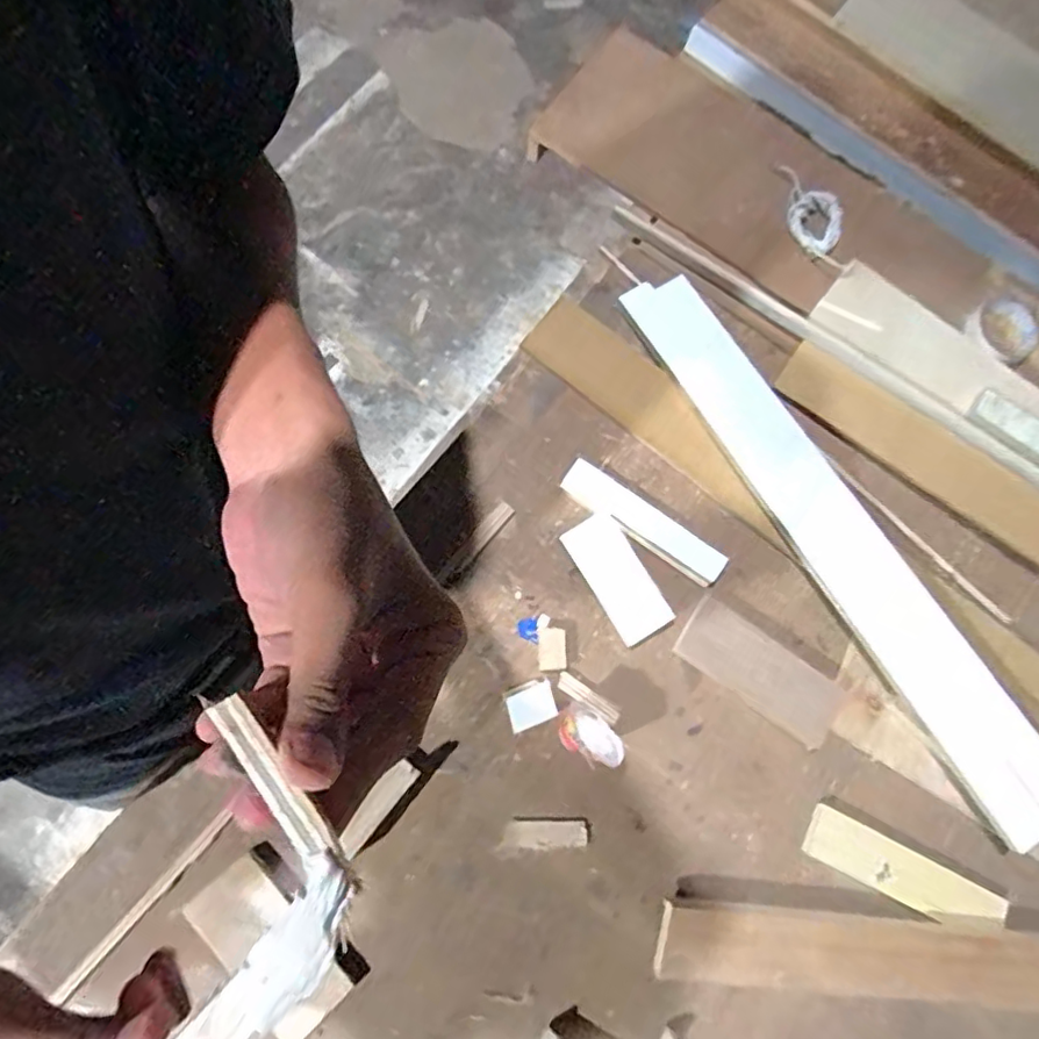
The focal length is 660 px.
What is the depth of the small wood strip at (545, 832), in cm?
64.5
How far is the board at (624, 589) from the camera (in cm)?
72.4
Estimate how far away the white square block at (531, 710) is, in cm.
67.1
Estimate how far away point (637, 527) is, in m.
0.74
